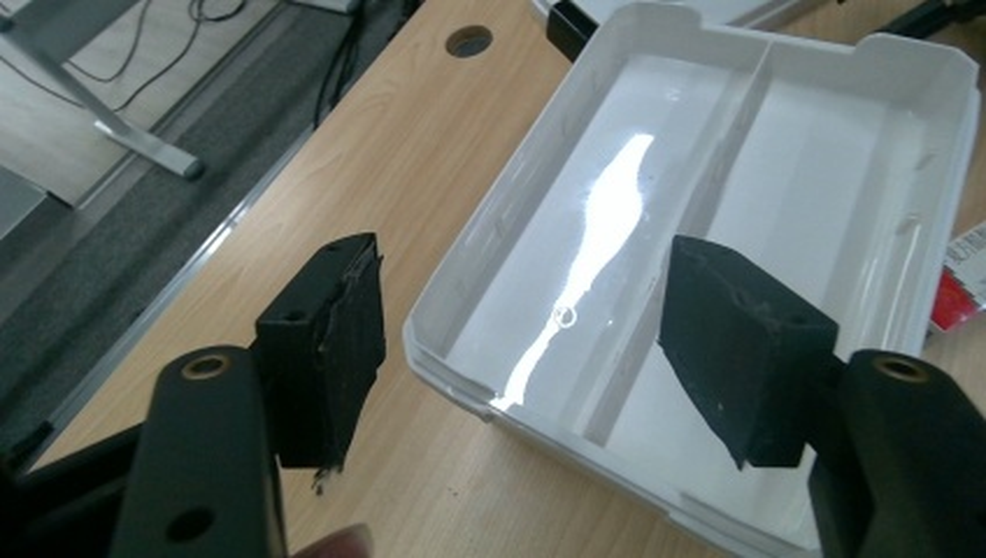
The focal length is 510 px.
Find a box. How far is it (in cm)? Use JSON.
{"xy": [770, 145], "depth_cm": 25.3}
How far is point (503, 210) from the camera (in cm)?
24.6
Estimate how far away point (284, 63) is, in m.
1.652
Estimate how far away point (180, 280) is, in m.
1.302
